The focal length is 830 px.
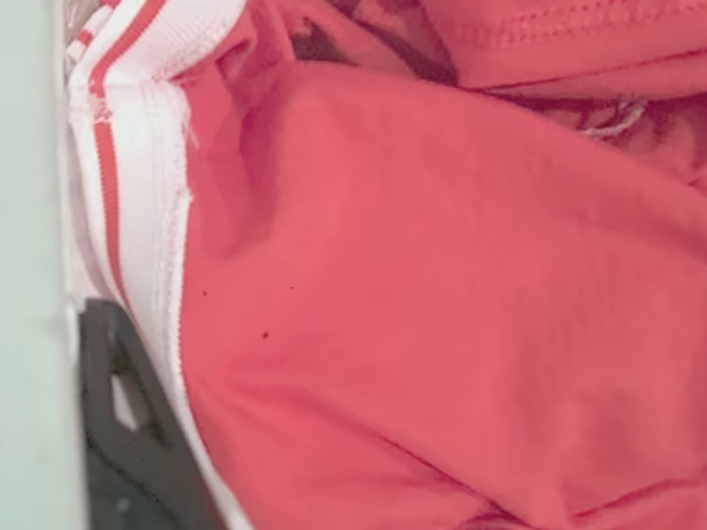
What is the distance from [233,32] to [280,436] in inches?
3.09

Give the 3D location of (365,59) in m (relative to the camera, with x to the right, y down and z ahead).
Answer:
(0.002, -0.042, 0.176)

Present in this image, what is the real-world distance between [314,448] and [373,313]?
0.03 m

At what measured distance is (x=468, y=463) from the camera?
171mm

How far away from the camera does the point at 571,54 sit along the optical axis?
0.558ft

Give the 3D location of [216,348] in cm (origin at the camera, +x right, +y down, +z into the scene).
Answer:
(-2.4, 1.5, 14.8)

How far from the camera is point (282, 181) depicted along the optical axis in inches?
6.08

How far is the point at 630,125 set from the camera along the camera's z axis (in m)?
0.19

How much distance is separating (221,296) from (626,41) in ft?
0.29

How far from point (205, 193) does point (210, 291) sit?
20 millimetres

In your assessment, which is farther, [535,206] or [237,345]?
[535,206]

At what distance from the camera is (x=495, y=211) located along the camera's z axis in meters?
0.17

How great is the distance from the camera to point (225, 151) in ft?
0.53

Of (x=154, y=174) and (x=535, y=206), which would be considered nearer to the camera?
(x=154, y=174)

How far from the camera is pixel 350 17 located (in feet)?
0.58

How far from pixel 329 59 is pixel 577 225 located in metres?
0.06

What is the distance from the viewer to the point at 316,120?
0.16 m

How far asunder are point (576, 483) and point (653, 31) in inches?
3.37

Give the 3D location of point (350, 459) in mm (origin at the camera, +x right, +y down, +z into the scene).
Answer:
(-1, 37, 166)

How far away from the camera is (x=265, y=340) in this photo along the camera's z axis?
0.503 ft
